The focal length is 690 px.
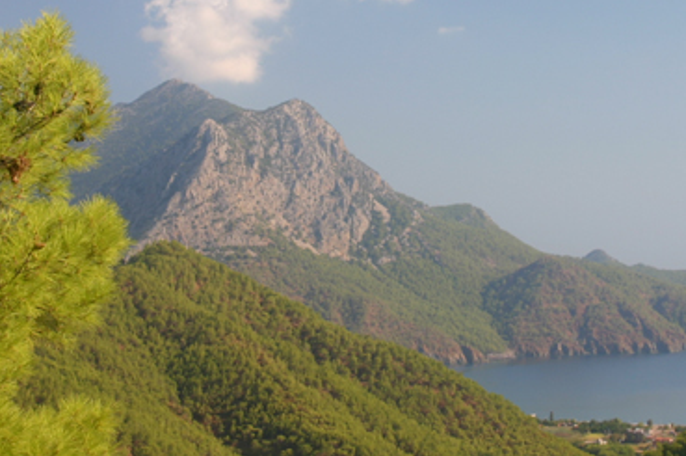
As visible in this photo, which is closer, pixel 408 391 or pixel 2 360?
pixel 2 360

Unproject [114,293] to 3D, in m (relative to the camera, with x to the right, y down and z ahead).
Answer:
(-1.11, 0.30, 3.56)

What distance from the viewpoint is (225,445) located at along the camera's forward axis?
202 ft

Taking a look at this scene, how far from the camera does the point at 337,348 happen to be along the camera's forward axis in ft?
254

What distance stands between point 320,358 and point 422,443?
16670mm

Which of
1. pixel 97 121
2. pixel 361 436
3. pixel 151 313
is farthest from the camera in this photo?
pixel 151 313

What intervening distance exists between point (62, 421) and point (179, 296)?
75.4 m

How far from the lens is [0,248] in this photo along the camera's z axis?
2965mm

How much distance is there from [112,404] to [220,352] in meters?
68.7

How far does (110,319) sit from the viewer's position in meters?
72.4

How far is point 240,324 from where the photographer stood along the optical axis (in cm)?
7615

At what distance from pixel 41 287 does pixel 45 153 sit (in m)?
0.79

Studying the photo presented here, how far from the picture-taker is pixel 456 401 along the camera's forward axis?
7064 centimetres

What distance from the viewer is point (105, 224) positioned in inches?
129

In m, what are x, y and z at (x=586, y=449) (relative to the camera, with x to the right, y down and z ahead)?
(21.58, 19.25, 61.19)

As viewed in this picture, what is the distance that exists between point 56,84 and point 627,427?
7355 centimetres

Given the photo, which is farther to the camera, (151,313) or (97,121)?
(151,313)

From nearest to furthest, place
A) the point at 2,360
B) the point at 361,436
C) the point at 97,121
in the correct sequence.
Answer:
the point at 2,360, the point at 97,121, the point at 361,436

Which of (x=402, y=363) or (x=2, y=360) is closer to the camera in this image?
(x=2, y=360)

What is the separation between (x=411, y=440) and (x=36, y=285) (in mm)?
64439

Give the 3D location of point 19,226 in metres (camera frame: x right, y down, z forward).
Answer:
(-1.35, -0.02, 3.04)

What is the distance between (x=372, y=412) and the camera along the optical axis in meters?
68.5

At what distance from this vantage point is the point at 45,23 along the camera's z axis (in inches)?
140
